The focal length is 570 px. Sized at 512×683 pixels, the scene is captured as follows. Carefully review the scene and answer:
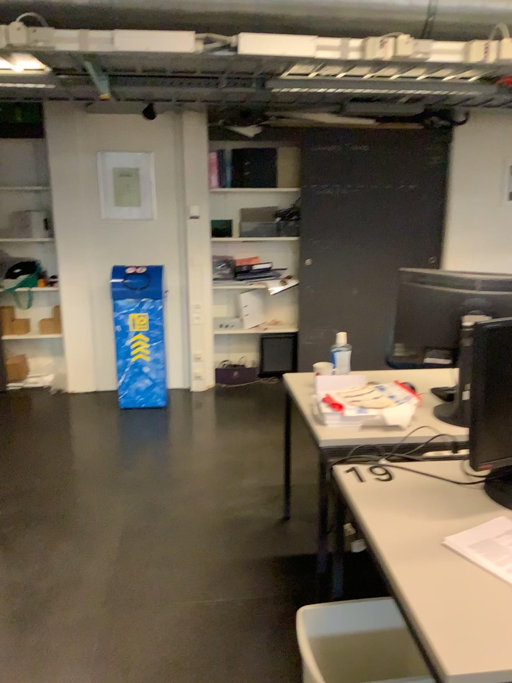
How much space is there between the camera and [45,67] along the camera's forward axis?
2732 mm

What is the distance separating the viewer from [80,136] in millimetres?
4340

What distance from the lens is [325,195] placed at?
4672 mm

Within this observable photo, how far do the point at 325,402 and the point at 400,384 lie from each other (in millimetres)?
350

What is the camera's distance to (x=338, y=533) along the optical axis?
6.30ft

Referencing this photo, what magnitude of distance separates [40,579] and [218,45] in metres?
2.39

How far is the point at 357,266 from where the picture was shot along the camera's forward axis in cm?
483

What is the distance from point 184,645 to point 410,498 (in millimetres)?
1034

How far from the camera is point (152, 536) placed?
8.66 feet

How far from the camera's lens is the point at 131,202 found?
4480 millimetres

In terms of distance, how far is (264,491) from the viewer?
3.07 metres

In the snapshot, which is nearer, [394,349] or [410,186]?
[394,349]

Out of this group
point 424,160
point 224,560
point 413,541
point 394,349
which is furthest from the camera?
point 424,160

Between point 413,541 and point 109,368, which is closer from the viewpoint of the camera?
point 413,541

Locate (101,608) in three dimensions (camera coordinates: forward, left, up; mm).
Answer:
(2162, 592, -1021)

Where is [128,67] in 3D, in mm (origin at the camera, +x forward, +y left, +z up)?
(2857, 648, 1370)

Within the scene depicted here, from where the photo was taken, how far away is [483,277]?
81.9 inches

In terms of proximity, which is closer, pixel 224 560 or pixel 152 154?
pixel 224 560

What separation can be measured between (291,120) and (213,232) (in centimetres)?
113

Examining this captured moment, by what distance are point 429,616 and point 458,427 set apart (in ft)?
3.42

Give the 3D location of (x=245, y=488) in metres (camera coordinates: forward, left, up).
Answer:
(3.10, 0.06, -0.81)

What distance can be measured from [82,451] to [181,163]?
89.5 inches

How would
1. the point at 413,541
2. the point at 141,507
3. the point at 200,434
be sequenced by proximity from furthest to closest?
the point at 200,434 > the point at 141,507 > the point at 413,541
